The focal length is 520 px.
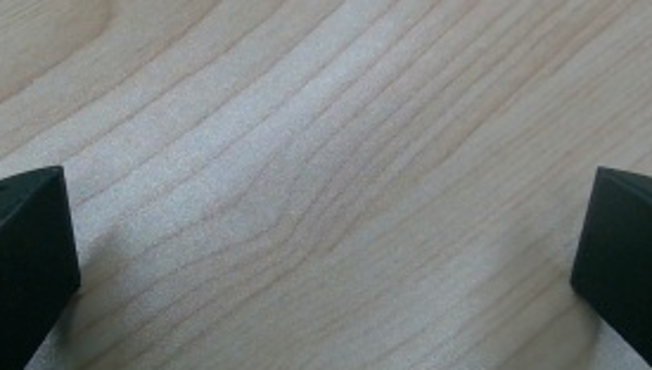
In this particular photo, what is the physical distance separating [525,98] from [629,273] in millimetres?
71

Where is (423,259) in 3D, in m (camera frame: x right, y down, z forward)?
(0.023, 0.018, 0.127)

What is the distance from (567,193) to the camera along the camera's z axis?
13.8cm

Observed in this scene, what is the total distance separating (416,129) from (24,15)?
0.117m

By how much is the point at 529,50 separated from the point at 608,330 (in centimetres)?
8.1

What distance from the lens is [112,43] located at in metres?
0.142

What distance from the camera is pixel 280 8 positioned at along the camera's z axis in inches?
6.03

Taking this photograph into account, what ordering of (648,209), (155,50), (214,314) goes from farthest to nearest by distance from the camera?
(155,50), (214,314), (648,209)

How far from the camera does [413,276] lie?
0.411 ft

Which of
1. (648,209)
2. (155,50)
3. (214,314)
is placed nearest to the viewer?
(648,209)

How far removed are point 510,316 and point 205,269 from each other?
0.073 m

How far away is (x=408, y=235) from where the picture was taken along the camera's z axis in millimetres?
129

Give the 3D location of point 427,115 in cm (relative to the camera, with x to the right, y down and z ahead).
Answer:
(2.8, -1.9, 14.4)

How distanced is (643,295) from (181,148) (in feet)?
0.339

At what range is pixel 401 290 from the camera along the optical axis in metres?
0.124

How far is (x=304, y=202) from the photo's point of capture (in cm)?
13.0

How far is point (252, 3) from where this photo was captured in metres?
0.153

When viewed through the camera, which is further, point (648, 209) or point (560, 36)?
point (560, 36)

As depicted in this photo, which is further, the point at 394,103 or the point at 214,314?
the point at 394,103

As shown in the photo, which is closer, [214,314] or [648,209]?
[648,209]

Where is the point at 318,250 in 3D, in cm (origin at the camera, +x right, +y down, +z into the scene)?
(-0.2, 1.6, 12.5)

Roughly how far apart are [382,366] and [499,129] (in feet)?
0.233

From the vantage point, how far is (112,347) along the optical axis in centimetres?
10.9
